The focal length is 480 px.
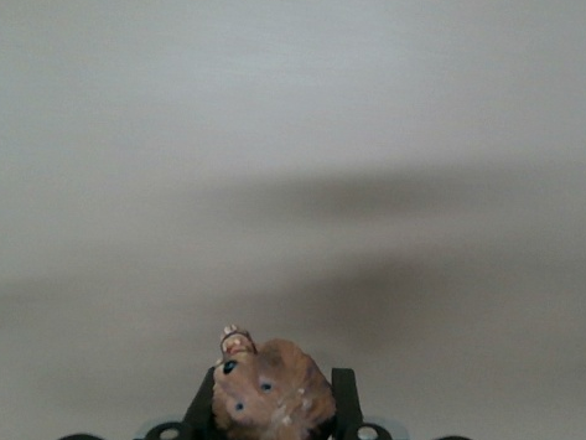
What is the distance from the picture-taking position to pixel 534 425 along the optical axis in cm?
33.3

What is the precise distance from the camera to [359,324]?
32.7cm

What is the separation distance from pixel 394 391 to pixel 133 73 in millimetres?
274

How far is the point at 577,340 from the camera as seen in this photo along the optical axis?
317 mm

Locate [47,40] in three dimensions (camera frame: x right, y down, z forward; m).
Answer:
(-0.154, -0.113, 0.303)

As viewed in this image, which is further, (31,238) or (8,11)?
(31,238)

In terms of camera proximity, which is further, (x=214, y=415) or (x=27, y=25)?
(x=27, y=25)

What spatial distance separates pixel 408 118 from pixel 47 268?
262 mm

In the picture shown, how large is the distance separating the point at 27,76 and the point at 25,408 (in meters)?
0.24

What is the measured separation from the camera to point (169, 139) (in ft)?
1.02

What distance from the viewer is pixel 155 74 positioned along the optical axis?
0.30 metres

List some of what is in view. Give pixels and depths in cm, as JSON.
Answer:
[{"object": "lion", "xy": [271, 408], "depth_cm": 13.0}]

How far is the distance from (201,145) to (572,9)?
0.24 m

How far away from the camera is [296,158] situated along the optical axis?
0.31 metres

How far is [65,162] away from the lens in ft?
1.05

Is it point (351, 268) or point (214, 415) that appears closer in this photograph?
point (214, 415)

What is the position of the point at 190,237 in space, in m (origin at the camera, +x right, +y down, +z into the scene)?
(-0.068, 0.012, 0.323)

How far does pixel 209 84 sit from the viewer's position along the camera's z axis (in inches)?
11.85
